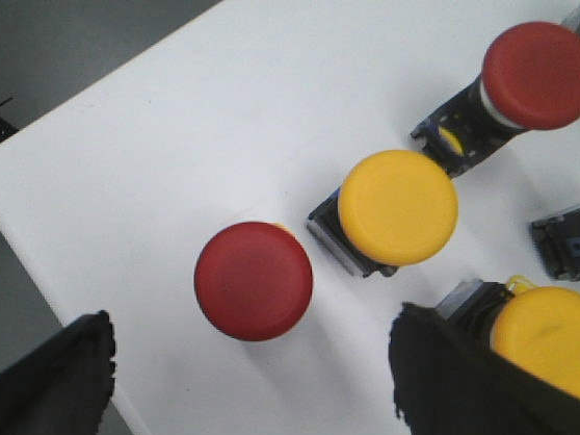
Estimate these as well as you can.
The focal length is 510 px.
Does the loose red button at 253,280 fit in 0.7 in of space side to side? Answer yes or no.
No.
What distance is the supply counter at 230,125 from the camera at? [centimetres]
About 24.5 cm.
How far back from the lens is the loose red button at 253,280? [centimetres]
About 16.0 cm.
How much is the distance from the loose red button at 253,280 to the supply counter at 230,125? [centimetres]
About 10.8 cm.
